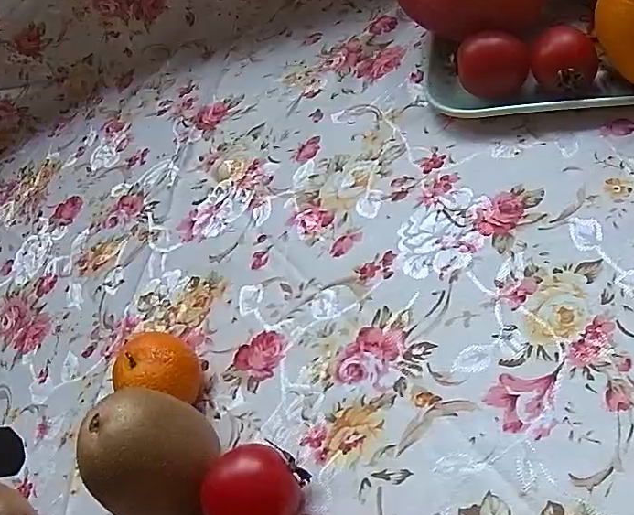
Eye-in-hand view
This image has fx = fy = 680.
What depth does the camera see the spot at 234,367 at, in m? Round it. Reply in plain English. Its depth is about 0.30m.
what is distance of the spot at 343,402 to the camera
In m, please. Round it. Reply in plain English. Roughly 0.26m.
What's the additional depth of the spot at 442,111 compared with the spot at 501,258, in m? Round it. Reply in plain English. by 0.05m
Report the point-to-point distance between the spot at 236,27 and the spot at 234,367. In m, please. Round it. Reply in plain English. About 0.26m apart.
By how much does the camera's distance to the spot at 236,27 exceed its distance to the spot at 169,299, in m? Round it. Reply in plain English. 0.11m.
